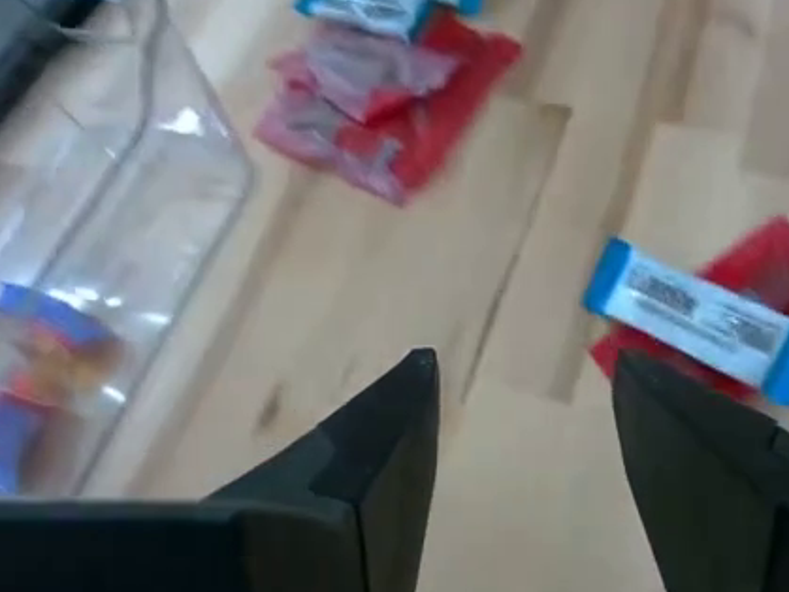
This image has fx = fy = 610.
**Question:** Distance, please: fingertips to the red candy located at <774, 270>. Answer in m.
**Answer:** 0.193

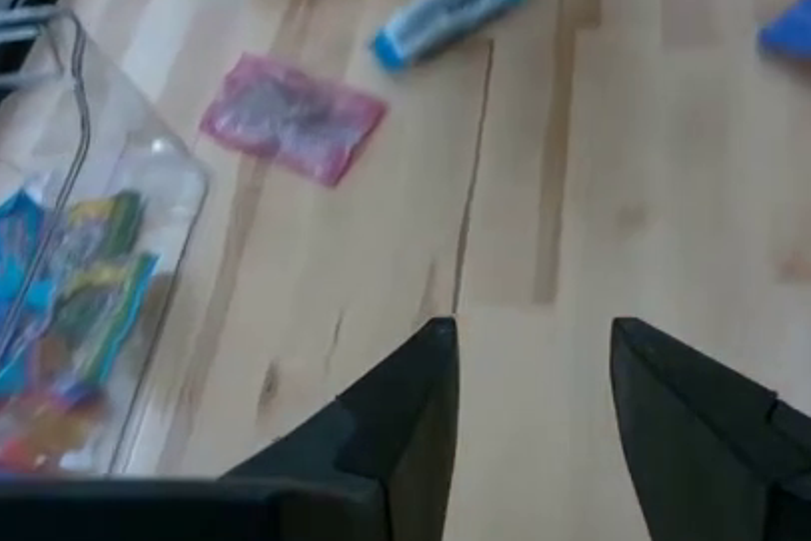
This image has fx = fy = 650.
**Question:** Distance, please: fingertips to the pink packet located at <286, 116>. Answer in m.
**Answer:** 0.296

